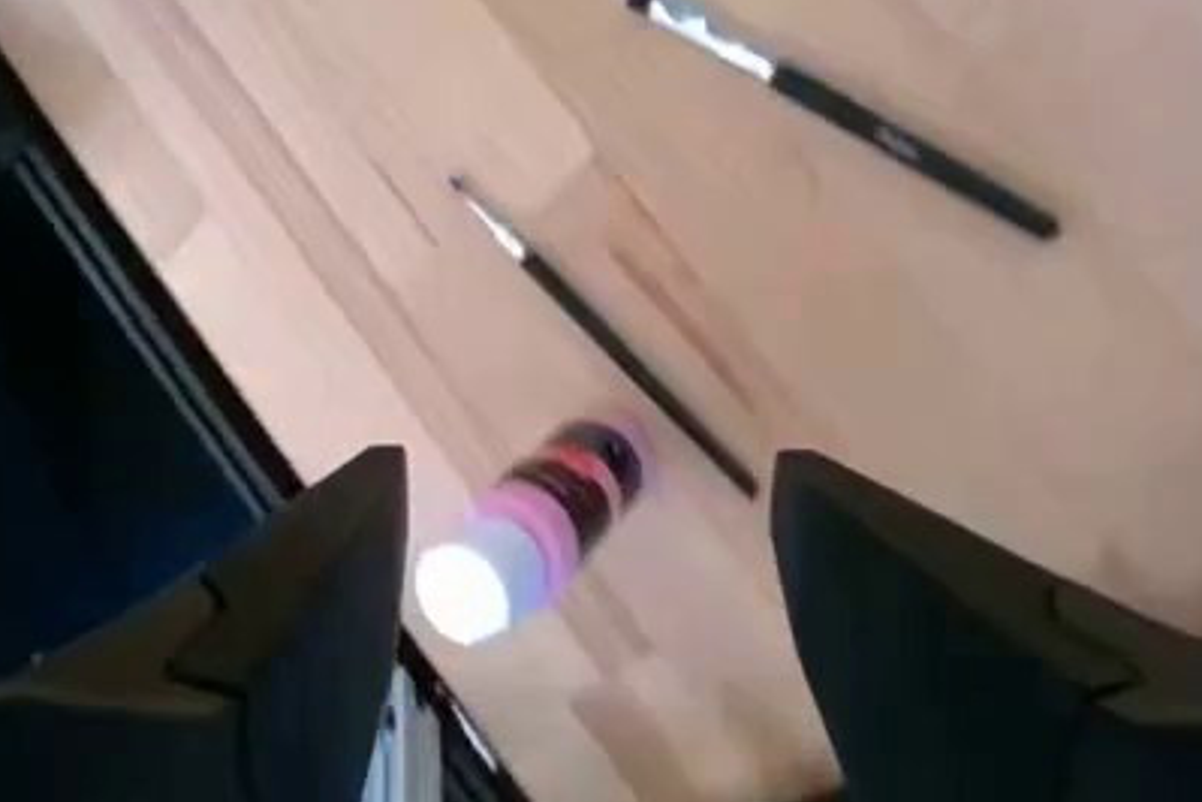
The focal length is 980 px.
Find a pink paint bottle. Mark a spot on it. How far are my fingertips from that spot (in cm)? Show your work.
Where the fingertips would meet: at (602, 490), depth ≈ 10.9 cm
Pink paint bottle: at (495, 574), depth ≈ 23.8 cm
Ahead = object depth - fingertip depth = 23.8 - 10.9 = 12.9 cm
Right of the fingertips ≈ -1.3 cm
Down from the fingertips ≈ 4.2 cm
Distance = sqrt(ahead^2 + right^2 + down^2) = sqrt(12.9^2 + (-1.3)^2 + 4.2^2) = 13.6 cm
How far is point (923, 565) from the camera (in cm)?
7.6
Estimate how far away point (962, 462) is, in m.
0.276
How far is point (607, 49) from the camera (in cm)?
29.5
